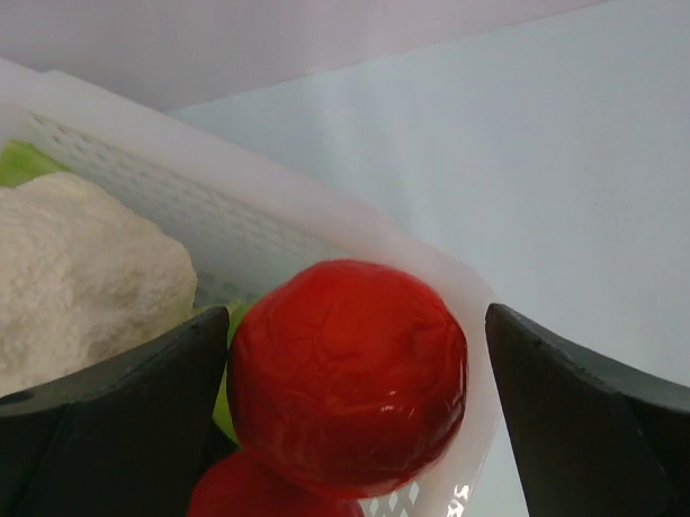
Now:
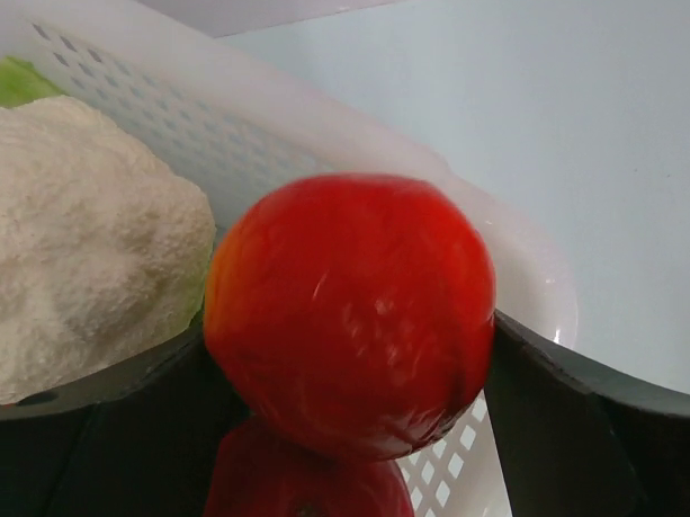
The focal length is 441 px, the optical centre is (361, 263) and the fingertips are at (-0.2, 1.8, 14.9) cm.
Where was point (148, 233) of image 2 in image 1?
[133, 290]
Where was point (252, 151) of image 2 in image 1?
[225, 212]
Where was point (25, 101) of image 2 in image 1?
[27, 179]
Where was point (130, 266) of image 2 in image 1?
[117, 320]
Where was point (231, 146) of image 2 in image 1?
[206, 207]
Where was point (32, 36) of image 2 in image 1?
[31, 123]
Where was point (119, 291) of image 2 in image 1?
[109, 342]
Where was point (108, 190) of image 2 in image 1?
[97, 255]
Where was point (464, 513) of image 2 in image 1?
out of view
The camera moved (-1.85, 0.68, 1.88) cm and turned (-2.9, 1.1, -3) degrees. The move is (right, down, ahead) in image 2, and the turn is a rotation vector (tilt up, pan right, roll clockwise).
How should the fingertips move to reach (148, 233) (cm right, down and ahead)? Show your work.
Same point in image 1: (133, 290)
Lens distortion: small
With the camera's turn undone = (133, 290) rotated by (2.9, -1.1, 3) degrees = (122, 256)
Shift in x = 122 − 148 = -26 px
Pixels from centre = 122 − 361 = -239 px
Depth = (focal length × move right − pixels from centre × move ahead) ÷ shift = (441 × (-1.85) − (-239) × 1.88) ÷ (-26) = (-815.85 − (-449.32)) ÷ (-26) = -366.53 ÷ (-26) = 14.1 cm
Right of the camera = (x − centre x) × depth ÷ focal length = (148 − 361) × 14.1 ÷ 441 = -6.8 cm
Down from the camera = (y − centre y) × depth ÷ focal length = (233 − 263) × 14.1 ÷ 441 = -1.0 cm
From the fingertips = (right, down, depth) − fingertips = (-6.8, -1.0, 14.1) − (-0.2, 1.8, 14.9) = (-6.6, -2.8, -0.8) cm
Between the fingers? no
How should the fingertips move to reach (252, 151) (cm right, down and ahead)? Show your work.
Same point in image 1: (225, 212)
Lens distortion: small
With the camera's turn undone = (225, 212) rotated by (2.9, -1.1, 3) degrees = (218, 181)
Shift in x = 218 − 252 = -34 px
Pixels from centre = 218 − 361 = -143 px
Depth = (focal length × move right − pixels from centre × move ahead) ÷ shift = (441 × (-1.85) − (-143) × 1.88) ÷ (-34) = (-815.85 − (-268.84)) ÷ (-34) = -547.01 ÷ (-34) = 16.1 cm
Right of the camera = (x − centre x) × depth ÷ focal length = (252 − 361) × 16.1 ÷ 441 = -4.0 cm
Down from the camera = (y − centre y) × depth ÷ focal length = (151 − 263) × 16.1 ÷ 441 = -4.1 cm
From the fingertips = (right, down, depth) − fingertips = (-4.0, -4.1, 16.1) − (-0.2, 1.8, 14.9) = (-3.8, -5.9, 1.2) cm
Between the fingers? no
